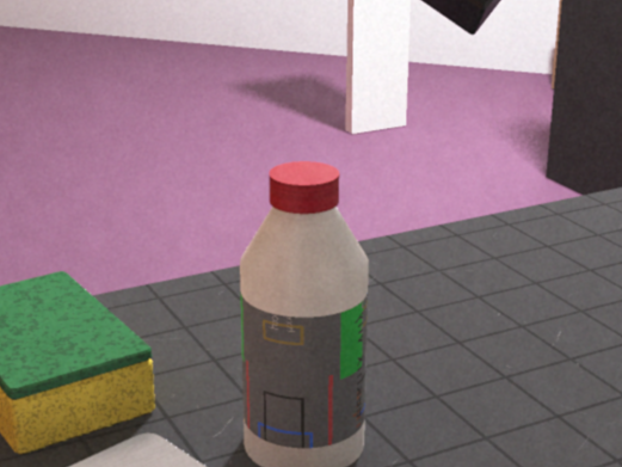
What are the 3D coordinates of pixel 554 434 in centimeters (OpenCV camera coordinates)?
(11.6, 9.6, 54.0)

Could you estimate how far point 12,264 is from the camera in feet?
7.164

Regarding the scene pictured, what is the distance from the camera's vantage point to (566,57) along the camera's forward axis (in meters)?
2.503

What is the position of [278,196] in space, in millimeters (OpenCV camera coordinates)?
(-14, -16, 474)

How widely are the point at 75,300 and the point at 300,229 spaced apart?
171 mm

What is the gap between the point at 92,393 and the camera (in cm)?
53.1

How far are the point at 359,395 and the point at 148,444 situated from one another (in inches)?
3.86

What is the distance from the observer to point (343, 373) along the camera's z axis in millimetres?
493

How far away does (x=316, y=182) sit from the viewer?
47.1 centimetres

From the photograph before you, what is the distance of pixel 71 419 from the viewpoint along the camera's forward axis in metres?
0.529

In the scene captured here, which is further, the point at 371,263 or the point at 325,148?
the point at 325,148

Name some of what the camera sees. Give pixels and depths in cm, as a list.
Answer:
- bottle (303,329): 47.8 cm
- sponge (45,360): 53.2 cm

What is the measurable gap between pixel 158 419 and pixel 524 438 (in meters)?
0.177

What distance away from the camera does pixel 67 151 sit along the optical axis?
111.09 inches

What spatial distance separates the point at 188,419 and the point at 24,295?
0.118 metres

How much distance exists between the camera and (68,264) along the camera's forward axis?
7.166ft
